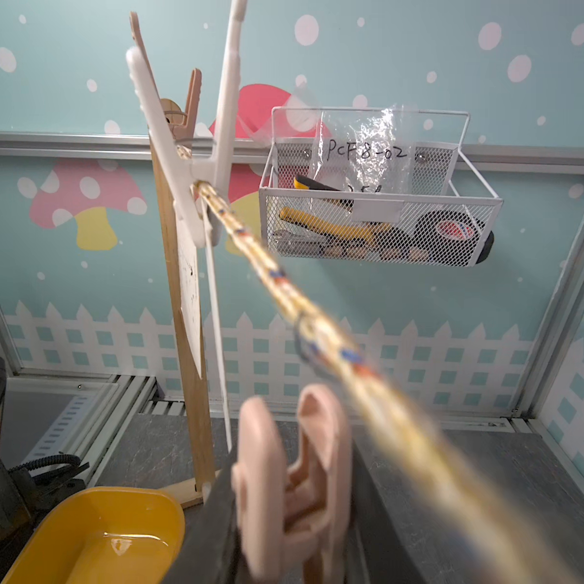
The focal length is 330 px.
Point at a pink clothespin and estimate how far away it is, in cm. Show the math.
Location: (295, 501)
Endpoints: (231, 483), (350, 483)
Span in pixels = 350 - 231 = 119 px
Actual span ≈ 2.3 cm
Depth = focal length × actual span / span in pixels = 330 × 2.3 / 119 = 6.4 cm
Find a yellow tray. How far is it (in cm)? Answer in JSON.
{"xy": [110, 536], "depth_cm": 40.6}
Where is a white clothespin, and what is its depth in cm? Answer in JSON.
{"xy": [210, 169], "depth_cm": 11.5}
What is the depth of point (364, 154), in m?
0.40
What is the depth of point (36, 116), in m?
0.47
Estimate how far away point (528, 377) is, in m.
0.61
